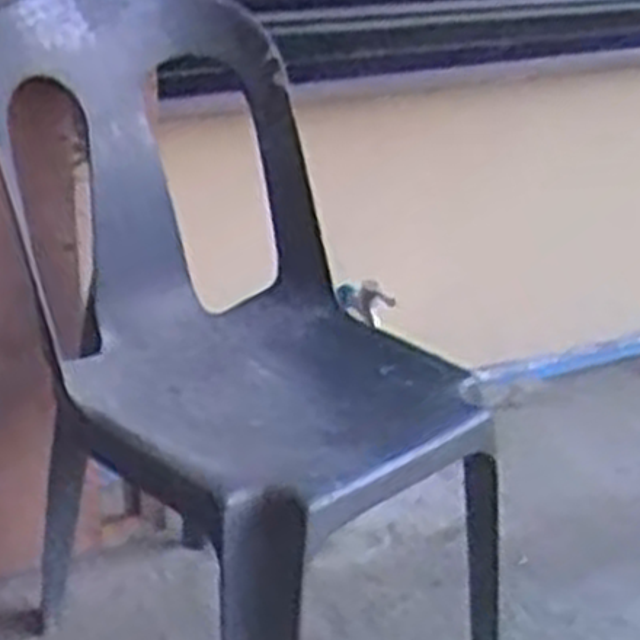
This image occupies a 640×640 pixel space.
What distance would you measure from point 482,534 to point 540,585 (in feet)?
1.185

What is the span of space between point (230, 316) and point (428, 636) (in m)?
0.475

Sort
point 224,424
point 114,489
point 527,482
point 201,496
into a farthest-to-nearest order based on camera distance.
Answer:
point 527,482, point 114,489, point 224,424, point 201,496

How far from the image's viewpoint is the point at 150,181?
51.91 inches

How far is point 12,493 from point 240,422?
14.68 inches

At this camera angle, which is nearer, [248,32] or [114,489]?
[248,32]

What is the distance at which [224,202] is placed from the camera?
1369mm

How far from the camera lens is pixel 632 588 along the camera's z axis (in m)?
1.577

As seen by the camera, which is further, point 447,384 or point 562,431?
point 562,431

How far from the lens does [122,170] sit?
129.4 cm

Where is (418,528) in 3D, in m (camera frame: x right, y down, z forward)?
(0.137, 0.293, 1.612)

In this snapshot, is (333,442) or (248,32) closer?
(333,442)

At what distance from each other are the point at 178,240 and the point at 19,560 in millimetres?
427

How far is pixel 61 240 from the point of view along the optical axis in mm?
1381

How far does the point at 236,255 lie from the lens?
137.1cm

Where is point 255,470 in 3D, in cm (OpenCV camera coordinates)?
(-6.0, 13.9, 107.6)

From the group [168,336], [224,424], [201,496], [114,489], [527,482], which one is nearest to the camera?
[201,496]

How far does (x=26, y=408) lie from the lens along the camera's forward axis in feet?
4.510

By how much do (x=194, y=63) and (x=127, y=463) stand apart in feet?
1.581

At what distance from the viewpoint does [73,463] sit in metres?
1.386

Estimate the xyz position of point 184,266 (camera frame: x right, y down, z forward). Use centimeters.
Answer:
(-15.4, -5.9, 135.1)

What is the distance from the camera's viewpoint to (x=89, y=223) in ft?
4.240

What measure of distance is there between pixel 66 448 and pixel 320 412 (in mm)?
368
